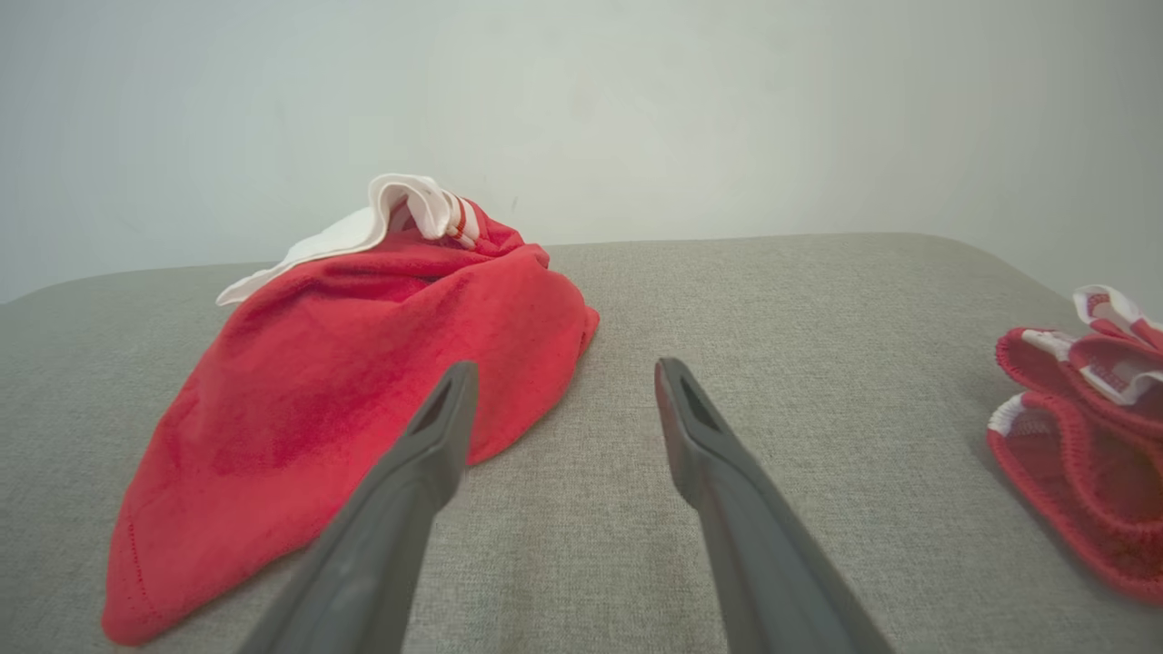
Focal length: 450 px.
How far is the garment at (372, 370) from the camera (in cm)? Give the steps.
Actual size: about 21.9 cm
Endpoints: (116, 526), (547, 265)
Size in the image = sqrt((547 - 116)^2 + (526 - 265)^2) = 504 px
Distance = focal length * actual size / size in the image = 450 * 21.9 / 504 = 19.6 cm
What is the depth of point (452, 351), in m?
0.193
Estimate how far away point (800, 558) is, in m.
0.062
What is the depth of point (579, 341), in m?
0.231
